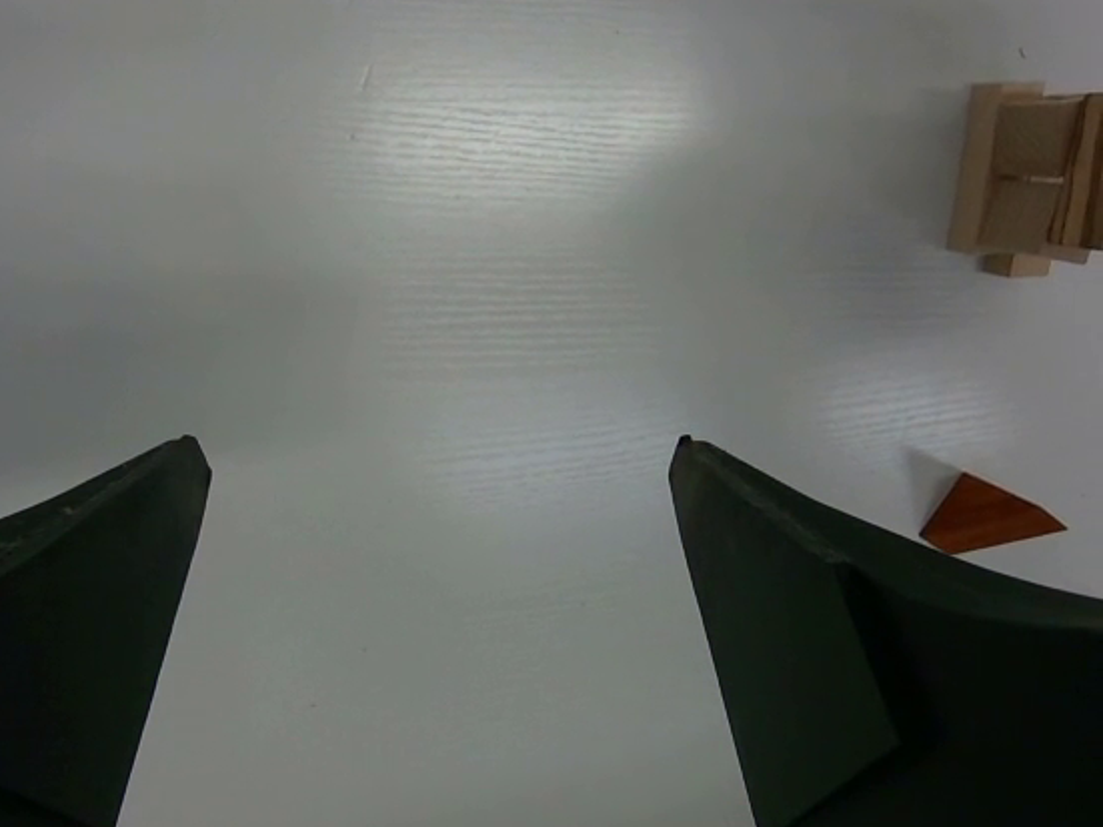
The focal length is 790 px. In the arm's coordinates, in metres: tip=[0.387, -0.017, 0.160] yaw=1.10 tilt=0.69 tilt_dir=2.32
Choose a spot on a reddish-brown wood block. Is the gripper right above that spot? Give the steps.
Reddish-brown wood block: at (979, 515)
Spot straight below the gripper: (337, 319)
Gap right in the picture ≈ 0.318 m
Gap up in the picture ≈ -0.118 m
Picture right, in the arm's axes = (cos(yaw), sin(yaw)) = (cos(1.10), sin(1.10)) = (0.454, 0.891)
Picture up, in the arm's axes = (-sin(yaw), cos(yaw)) = (-0.891, 0.454)
Move = gap right × picture right + gap up × picture up = 0.318 × (0.454, 0.891) + (-0.118) × (-0.891, 0.454) = (0.250, 0.230) m
Goal = tip + move = (0.387, -0.017) + (0.250, 0.230) = (0.637, 0.213) m
Distance to move = √(0.250² + 0.230²) = 0.340 m
Lined up (within 0.02 m)? 0.340 ≥ 0.02, so no
